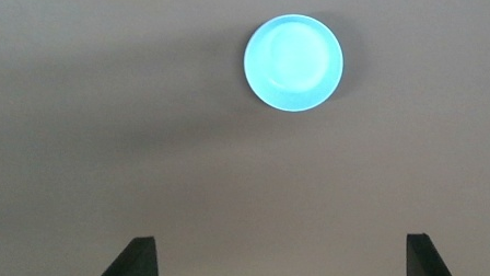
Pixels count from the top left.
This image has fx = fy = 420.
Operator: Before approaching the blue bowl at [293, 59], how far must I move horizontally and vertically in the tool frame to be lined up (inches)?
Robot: To line the gripper up with the blue bowl at [293, 59] in its own frame, it should move 0.3 in left and 2.0 in up.
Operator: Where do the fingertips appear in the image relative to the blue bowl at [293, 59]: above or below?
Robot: In the image, the fingertips are below the blue bowl at [293, 59].
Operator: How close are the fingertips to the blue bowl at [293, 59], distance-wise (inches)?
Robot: The fingertips are 15.9 in from the blue bowl at [293, 59].
